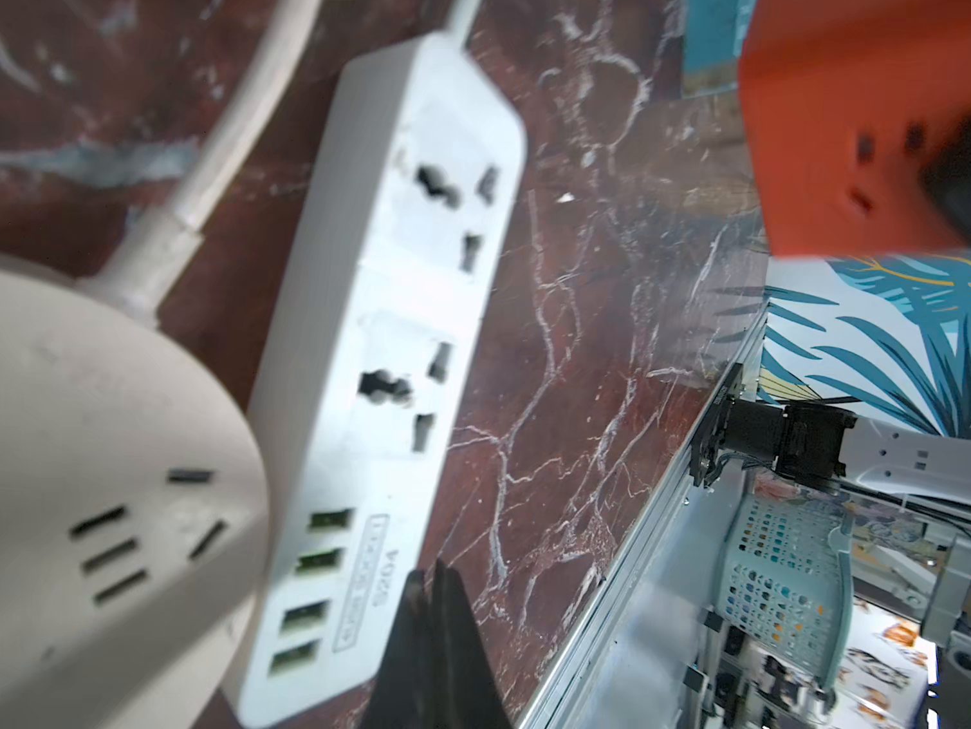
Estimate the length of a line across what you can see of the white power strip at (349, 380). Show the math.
Actual size ≈ 5.7 cm
Opposite edges: (262, 357), (457, 409)
Apparent size = √((457 - 262)² + (409 - 357)²) = 202 px
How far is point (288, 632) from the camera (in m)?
0.101
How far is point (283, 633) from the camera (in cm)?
10.0
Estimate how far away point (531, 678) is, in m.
0.289
